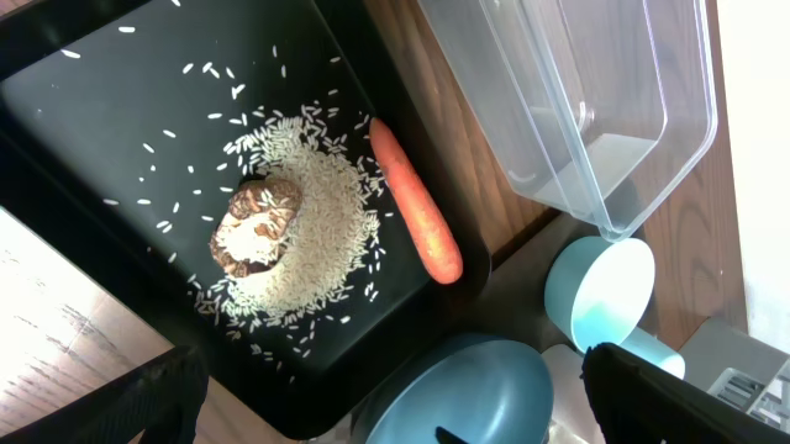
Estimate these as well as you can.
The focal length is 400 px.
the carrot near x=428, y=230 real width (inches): 0.9
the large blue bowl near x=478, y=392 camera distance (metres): 0.395
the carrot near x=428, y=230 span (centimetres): 13.0
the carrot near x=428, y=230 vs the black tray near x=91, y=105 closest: black tray
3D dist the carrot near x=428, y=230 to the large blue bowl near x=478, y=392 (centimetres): 20.4
